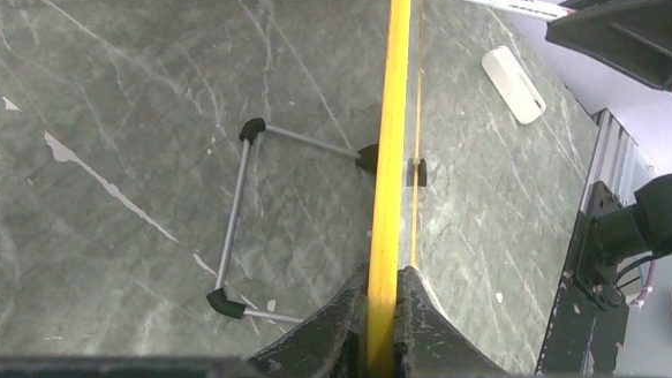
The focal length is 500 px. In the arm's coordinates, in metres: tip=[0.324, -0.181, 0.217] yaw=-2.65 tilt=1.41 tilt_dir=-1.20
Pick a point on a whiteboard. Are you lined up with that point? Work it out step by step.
Whiteboard: pixel (392, 110)
Where the gripper would land if lowered straight down: (188, 372)
Gap right in the image ≈ -0.020 m (measured in the arm's xy plane; from this camera angle, the point appears right of the landing spot)
Gap up in the image ≈ 0.032 m
Image right, in the arm's axes = (cos(yaw), sin(yaw)) = (cos(-2.65), sin(-2.65)) = (-0.882, -0.472)
Image up, in the arm's axes = (-sin(yaw), cos(yaw)) = (0.472, -0.882)
Move = gap right · image right + gap up · image up = -0.020 · (-0.882, -0.472) + 0.032 · (0.472, -0.882) = (0.033, -0.019) m
Target = tip + move = (0.324, -0.181) + (0.033, -0.019) = (0.357, -0.200) m
Length of the move = √(0.033² + (-0.019)²) = 0.038 m
Lined up (within 0.02 m)? 0.038 ≥ 0.02, so no
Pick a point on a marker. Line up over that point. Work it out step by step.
Marker: pixel (503, 4)
Where the gripper would land if lowered straight down: (188, 372)
Gap right in the image ≈ 0.090 m
Gap up in the image ≈ 0.202 m
Image right, in the arm's axes = (cos(yaw), sin(yaw)) = (cos(-2.65), sin(-2.65)) = (-0.882, -0.472)
Image up, in the arm's axes = (-sin(yaw), cos(yaw)) = (0.472, -0.882)
Move = gap right · image right + gap up · image up = 0.090 · (-0.882, -0.472) + 0.202 · (0.472, -0.882) = (0.016, -0.221) m
Target = tip + move = (0.324, -0.181) + (0.016, -0.221) = (0.340, -0.402) m
Length of the move = √(0.016² + (-0.221)²) = 0.222 m
Lined up already (within 0.02 m)? 0.222 ≥ 0.02, so no
